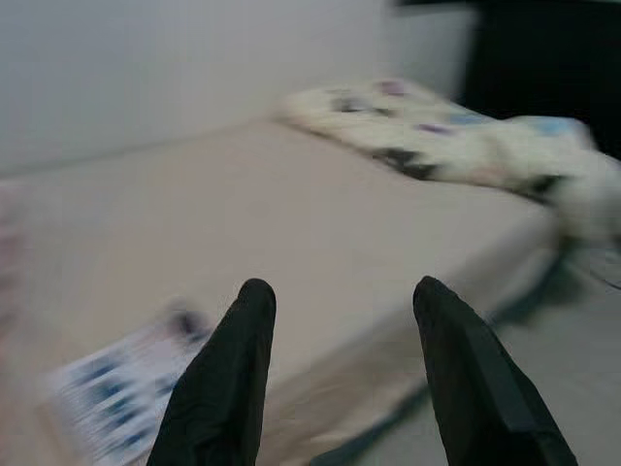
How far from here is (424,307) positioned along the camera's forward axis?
0.100 metres

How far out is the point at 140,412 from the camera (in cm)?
48.4

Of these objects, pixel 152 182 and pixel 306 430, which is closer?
pixel 306 430

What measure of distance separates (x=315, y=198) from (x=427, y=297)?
808 millimetres

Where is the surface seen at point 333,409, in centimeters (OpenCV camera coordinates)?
(3.0, 26.7, 59.8)

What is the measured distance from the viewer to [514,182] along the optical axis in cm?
96.1

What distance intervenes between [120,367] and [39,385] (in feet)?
0.344

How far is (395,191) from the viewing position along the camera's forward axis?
94.8 centimetres

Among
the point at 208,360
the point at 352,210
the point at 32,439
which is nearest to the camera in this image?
the point at 208,360

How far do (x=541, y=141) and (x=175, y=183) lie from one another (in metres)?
0.900

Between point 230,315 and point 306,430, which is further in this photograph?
point 306,430

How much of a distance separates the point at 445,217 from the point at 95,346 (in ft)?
2.327

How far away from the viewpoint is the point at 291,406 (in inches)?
21.26

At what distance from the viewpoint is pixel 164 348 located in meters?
0.548

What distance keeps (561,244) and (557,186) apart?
6.94 inches

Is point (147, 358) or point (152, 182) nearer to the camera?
point (147, 358)

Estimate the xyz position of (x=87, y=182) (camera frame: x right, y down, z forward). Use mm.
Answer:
(-528, -119, 921)

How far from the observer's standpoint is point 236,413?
64mm

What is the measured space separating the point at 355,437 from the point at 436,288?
25.71 inches

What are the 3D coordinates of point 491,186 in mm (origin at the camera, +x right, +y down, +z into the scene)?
(446, -116, 991)

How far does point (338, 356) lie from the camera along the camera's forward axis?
58.4 centimetres

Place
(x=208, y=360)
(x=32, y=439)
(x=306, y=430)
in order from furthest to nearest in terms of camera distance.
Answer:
(x=306, y=430) → (x=32, y=439) → (x=208, y=360)

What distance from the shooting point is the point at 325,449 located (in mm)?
612
